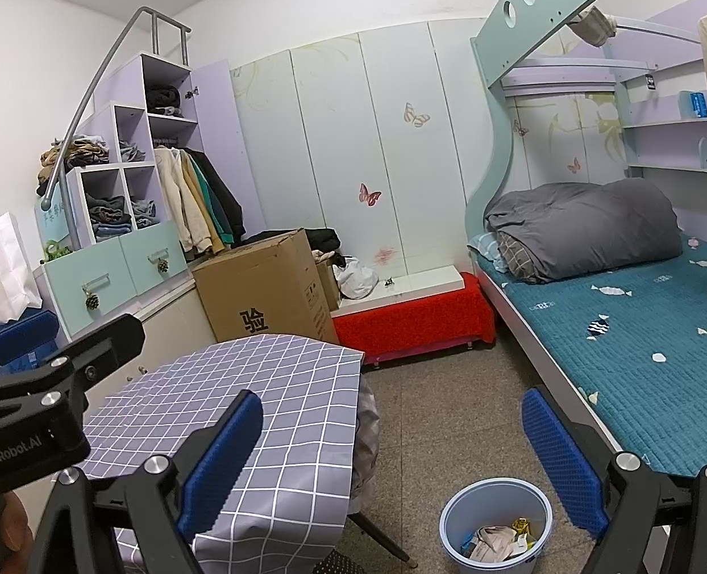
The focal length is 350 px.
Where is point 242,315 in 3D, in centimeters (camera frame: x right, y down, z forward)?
(-46.6, 11.7, 141.5)

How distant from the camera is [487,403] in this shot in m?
1.33

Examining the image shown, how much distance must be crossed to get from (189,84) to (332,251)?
1399mm

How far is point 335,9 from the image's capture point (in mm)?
1599

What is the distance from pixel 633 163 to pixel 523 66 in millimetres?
991

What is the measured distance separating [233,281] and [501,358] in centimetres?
129.4

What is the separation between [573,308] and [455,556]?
87.0 cm

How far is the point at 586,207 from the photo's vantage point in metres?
1.22

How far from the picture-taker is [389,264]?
202.0cm

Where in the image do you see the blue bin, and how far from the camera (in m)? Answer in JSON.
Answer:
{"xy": [495, 535], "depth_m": 0.651}

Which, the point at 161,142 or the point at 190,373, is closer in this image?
the point at 190,373

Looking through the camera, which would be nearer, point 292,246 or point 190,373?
point 190,373

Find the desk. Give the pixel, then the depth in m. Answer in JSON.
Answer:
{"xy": [277, 398], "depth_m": 0.486}

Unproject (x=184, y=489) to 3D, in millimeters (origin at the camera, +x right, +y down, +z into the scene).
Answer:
(-40, 46, 64)

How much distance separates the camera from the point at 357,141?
1.83 m

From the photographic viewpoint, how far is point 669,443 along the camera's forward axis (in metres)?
0.39

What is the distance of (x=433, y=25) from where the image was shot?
1563mm

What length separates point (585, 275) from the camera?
122.0 cm

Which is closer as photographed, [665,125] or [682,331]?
[682,331]
